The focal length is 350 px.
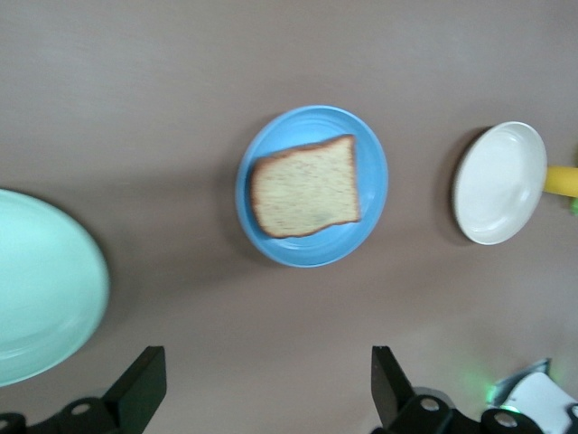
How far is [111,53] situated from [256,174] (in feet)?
0.59

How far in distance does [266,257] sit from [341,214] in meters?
0.11

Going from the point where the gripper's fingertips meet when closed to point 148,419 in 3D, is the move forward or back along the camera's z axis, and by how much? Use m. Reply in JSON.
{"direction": "back", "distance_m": 0.031}

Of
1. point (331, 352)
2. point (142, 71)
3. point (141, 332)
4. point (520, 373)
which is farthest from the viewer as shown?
point (520, 373)

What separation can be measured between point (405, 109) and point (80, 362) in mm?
507

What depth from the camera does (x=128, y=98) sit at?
0.34m

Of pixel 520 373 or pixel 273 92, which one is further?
pixel 520 373

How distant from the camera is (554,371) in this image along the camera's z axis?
84.7 centimetres

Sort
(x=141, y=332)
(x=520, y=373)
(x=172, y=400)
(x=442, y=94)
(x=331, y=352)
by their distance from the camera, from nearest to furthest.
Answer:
(x=141, y=332) < (x=172, y=400) < (x=442, y=94) < (x=331, y=352) < (x=520, y=373)

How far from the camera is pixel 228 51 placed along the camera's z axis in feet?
1.20

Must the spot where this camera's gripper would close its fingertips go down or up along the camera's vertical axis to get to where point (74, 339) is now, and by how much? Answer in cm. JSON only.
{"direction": "down", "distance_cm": 6.4}

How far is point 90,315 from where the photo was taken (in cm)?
36.9

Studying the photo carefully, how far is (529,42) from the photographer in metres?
0.53

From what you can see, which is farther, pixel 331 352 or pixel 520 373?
pixel 520 373

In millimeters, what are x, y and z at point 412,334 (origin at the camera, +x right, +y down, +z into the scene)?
(208, 195, 602)

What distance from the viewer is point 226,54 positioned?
36.7 cm

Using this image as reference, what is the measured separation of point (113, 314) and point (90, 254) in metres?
0.08

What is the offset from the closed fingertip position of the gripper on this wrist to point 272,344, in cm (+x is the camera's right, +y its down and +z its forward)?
(-1.7, 11.2, 32.8)

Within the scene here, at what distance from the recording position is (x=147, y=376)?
0.13 m

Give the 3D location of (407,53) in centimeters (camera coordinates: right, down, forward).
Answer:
(15.0, -21.7, 45.1)

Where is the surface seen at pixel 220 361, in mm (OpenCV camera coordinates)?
(-95, 187, 467)

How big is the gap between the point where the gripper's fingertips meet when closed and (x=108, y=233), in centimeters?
27.9

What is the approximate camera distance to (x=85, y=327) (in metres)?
0.37

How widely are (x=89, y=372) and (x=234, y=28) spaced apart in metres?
0.41

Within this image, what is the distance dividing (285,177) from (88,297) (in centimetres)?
24.8

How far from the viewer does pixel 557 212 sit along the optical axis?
2.216 feet

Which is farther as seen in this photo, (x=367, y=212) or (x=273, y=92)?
(x=367, y=212)
